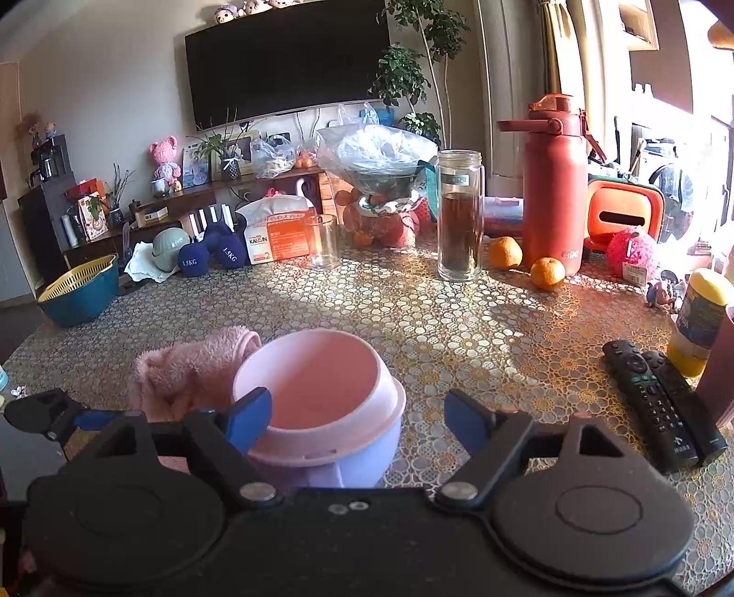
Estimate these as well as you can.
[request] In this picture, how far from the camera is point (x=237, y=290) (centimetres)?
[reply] 52.4 centimetres
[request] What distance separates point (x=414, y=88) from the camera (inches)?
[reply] 59.5 inches
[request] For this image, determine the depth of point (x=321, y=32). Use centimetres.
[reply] 141.8 centimetres
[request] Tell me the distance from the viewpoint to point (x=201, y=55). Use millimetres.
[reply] 1472 millimetres
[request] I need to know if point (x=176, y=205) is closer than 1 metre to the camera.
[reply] no
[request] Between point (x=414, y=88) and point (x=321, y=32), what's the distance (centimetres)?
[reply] 63.5 centimetres
